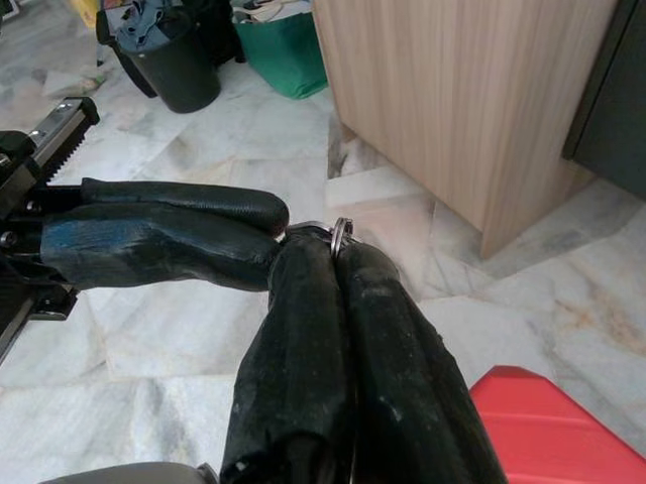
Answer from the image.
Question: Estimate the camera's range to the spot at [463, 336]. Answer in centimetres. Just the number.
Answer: 84.0

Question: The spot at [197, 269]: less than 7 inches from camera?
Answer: yes

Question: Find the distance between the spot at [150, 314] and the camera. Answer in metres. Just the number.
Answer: 1.052

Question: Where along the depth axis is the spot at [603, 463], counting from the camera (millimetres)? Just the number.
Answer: 318

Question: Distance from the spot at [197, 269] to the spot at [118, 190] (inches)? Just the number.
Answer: 1.5

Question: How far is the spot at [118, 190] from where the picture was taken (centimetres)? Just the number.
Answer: 12.5

